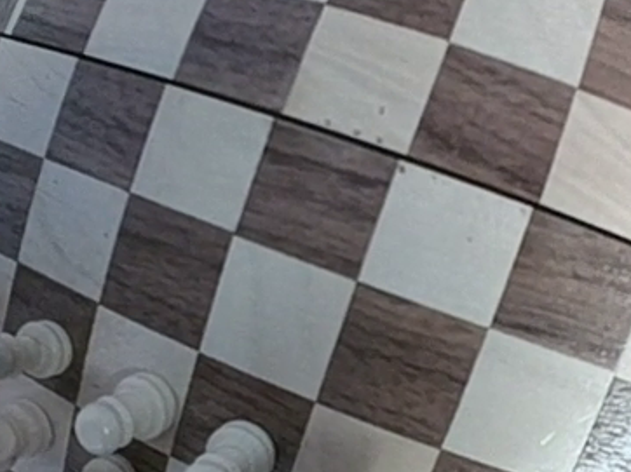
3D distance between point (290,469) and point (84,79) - 113mm
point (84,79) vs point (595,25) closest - Point (595,25)
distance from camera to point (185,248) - 139mm
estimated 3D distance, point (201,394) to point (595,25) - 127mm
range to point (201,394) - 138mm
